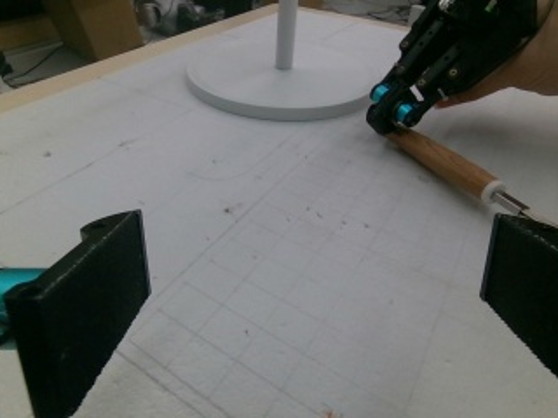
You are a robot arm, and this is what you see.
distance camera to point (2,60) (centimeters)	93.3
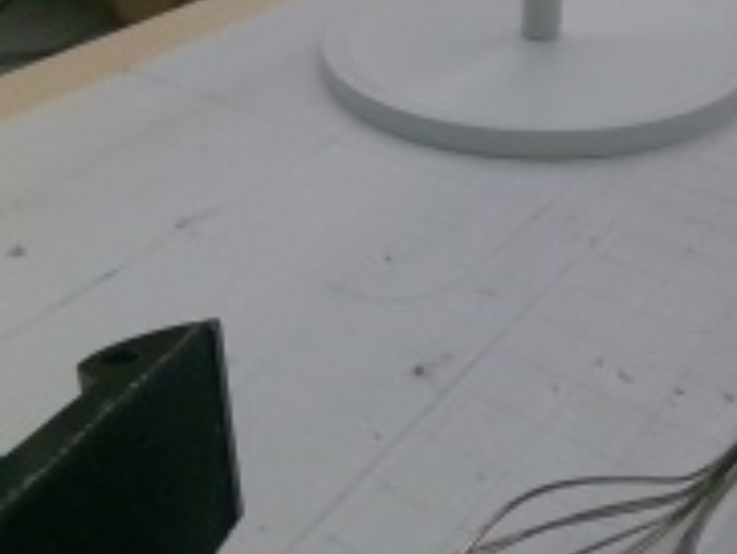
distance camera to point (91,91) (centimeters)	43.2
